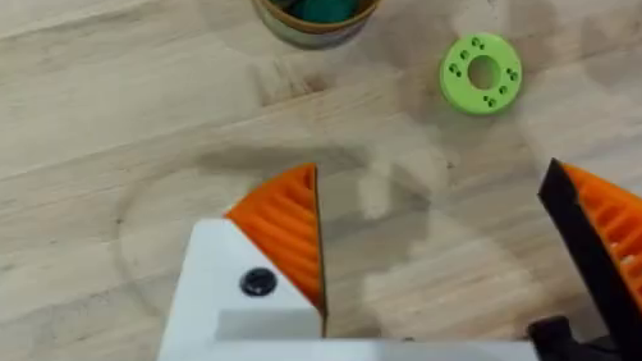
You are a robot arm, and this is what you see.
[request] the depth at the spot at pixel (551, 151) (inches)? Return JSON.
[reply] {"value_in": 19.5}
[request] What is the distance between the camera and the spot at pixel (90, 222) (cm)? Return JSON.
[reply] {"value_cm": 44.1}
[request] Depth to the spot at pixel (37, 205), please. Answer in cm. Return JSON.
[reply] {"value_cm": 44.2}
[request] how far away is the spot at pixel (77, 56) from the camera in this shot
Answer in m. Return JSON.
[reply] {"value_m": 0.447}
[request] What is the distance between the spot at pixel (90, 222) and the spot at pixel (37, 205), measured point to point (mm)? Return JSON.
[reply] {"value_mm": 53}
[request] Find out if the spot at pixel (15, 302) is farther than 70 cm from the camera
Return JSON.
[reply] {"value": false}
